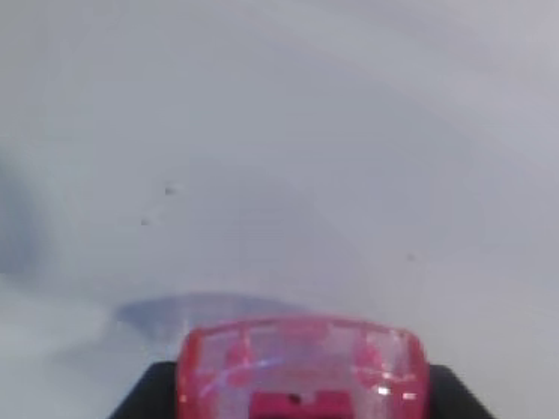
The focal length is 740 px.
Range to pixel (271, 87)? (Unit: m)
0.134 m
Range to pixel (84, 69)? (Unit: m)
0.134 m
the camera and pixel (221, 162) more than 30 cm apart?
no
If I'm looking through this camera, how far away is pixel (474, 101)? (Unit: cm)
13.4 cm
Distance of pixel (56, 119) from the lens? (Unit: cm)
13.5 cm
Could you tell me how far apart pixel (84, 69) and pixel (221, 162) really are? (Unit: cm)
2.9 cm
